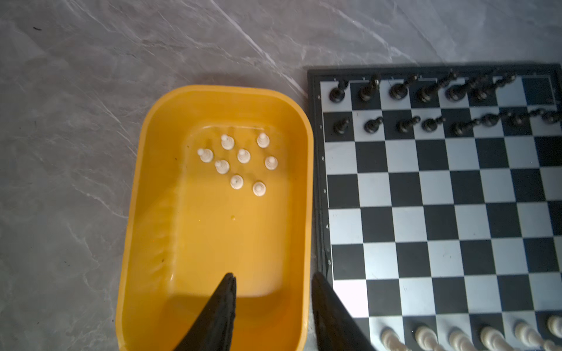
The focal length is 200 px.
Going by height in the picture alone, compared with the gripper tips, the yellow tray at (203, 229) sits higher.
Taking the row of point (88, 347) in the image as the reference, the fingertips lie above it.
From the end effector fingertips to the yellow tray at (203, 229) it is 164 millimetres.
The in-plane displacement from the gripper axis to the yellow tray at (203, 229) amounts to 81 millimetres left and 74 millimetres down.
